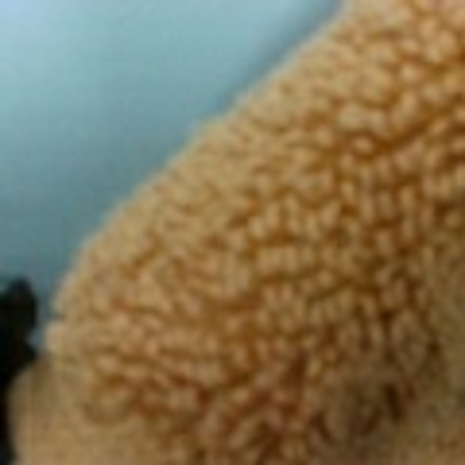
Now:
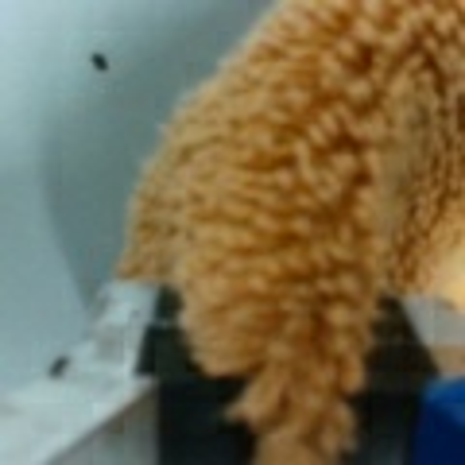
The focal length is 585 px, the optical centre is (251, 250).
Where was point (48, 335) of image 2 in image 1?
out of view
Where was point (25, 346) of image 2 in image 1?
out of view
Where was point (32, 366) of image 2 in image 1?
out of view
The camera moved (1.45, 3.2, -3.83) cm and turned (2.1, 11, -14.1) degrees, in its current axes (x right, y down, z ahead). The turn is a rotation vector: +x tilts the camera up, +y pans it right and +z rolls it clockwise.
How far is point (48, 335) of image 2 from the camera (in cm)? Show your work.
Match in image 1: out of view, so can't triangulate
Depth ≈ 12.5 cm
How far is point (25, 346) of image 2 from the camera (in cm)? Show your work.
Match in image 1: out of view, so can't triangulate
Depth ≈ 12.5 cm
